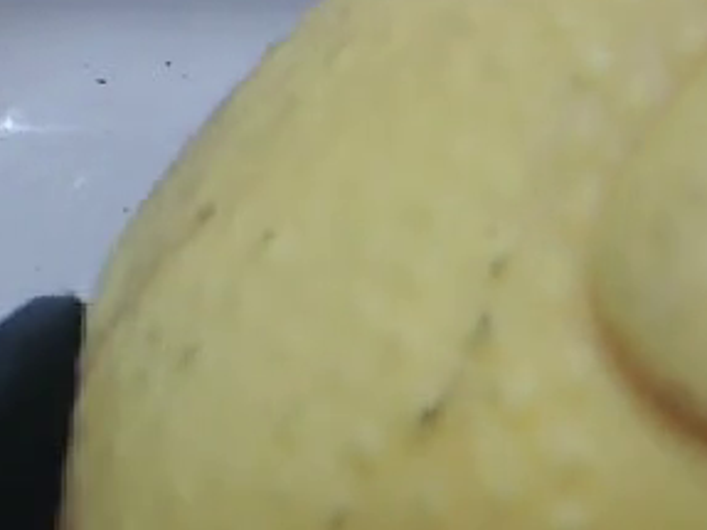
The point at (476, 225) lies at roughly seven centimetres from the camera.
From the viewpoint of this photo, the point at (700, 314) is six centimetres away.
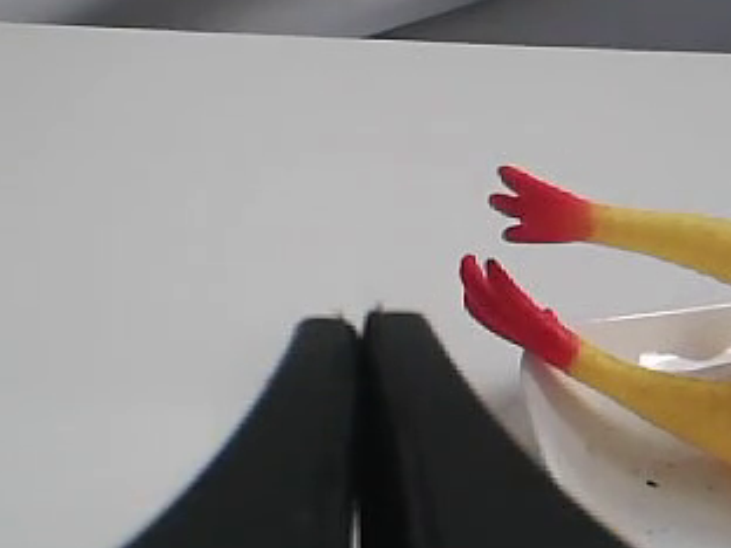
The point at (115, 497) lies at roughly thirty-seven centimetres from the camera.
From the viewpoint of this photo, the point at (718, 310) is forty-four centimetres away.
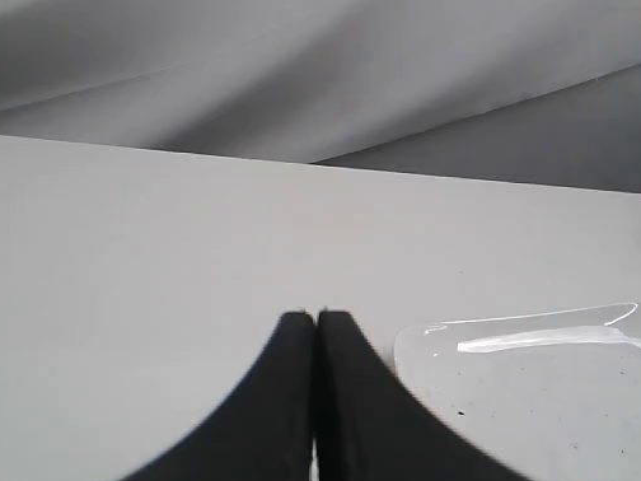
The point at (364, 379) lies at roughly nine centimetres from the camera.
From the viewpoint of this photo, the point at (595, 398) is thirty-nine centimetres away.
